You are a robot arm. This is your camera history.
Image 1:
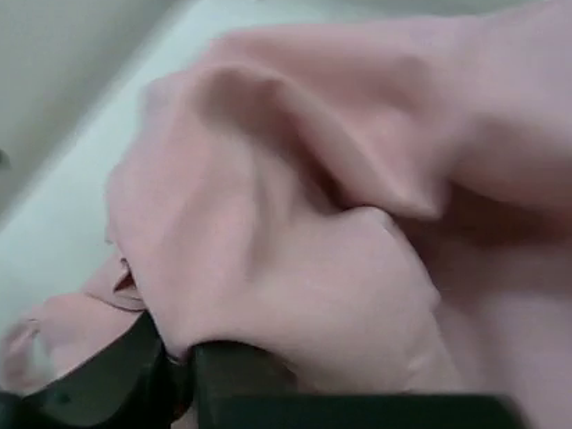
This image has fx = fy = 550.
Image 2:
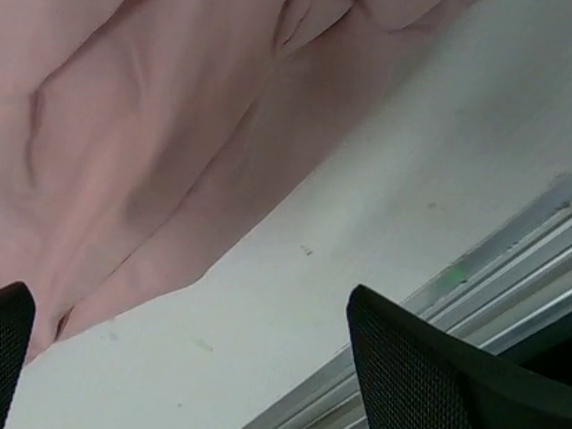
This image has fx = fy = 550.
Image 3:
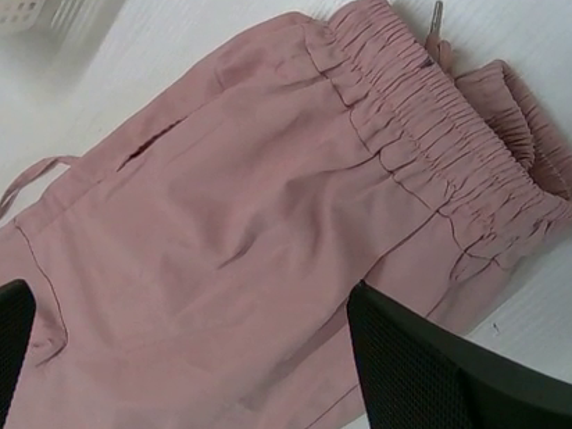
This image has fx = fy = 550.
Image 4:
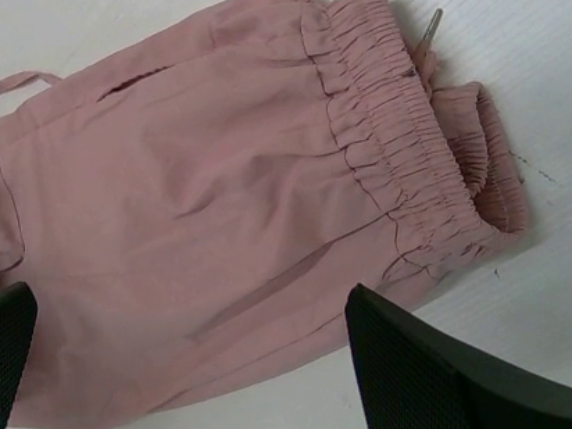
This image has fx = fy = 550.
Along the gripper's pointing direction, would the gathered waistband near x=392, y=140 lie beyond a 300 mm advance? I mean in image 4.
no
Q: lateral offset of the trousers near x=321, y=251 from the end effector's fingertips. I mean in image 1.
Maybe 34 mm to the right.
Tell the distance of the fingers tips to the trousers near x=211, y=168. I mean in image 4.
187 mm, roughly.
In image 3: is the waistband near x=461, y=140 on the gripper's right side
yes
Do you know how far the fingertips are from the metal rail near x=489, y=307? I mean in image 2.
Close to 151 mm.
